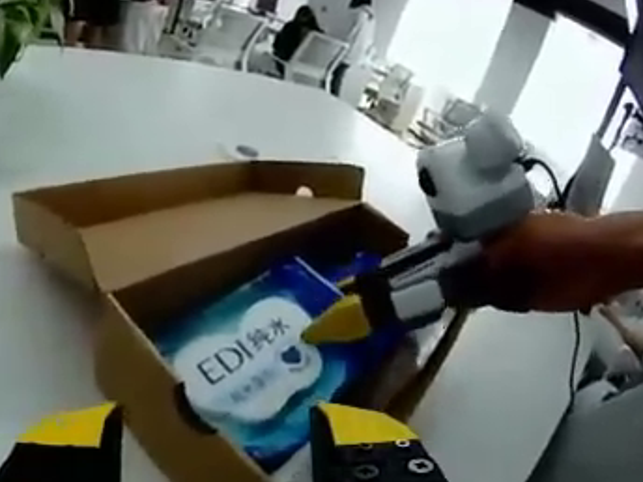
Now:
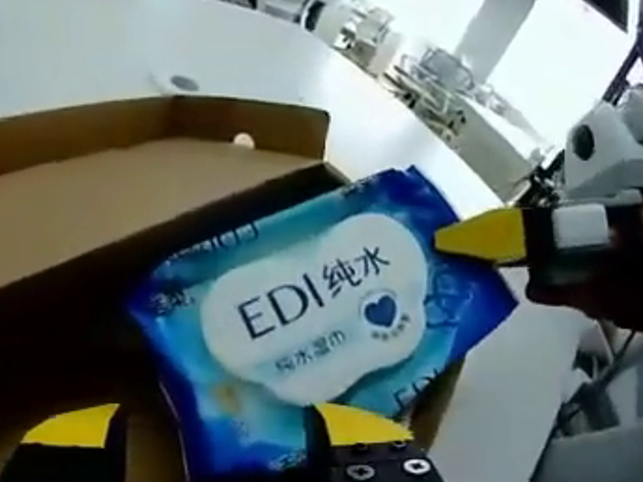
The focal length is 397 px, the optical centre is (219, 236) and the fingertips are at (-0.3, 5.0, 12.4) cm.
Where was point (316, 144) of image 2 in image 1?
[356, 191]
